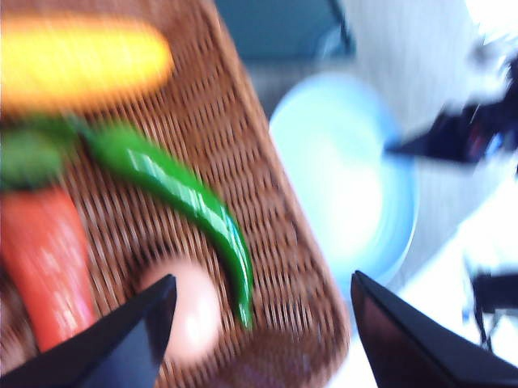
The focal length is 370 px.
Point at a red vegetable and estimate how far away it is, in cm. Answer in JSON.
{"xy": [42, 236], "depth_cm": 17.1}
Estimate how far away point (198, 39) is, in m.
0.254
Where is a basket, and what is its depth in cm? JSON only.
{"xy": [205, 116], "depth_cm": 26.5}
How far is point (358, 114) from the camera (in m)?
0.436
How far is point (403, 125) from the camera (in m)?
0.495
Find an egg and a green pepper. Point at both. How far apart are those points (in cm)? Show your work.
Egg: pixel (197, 321), depth ≈ 20.2 cm
Green pepper: pixel (123, 151), depth ≈ 20.9 cm
Gap in the image plane ≈ 10.3 cm
Depth gap = 20.9 - 20.2 = 0.7 cm
Straight-line distance = √(gap in the image plane² + depth gap²) = √(10.3² + 0.7²) = 10.3 cm
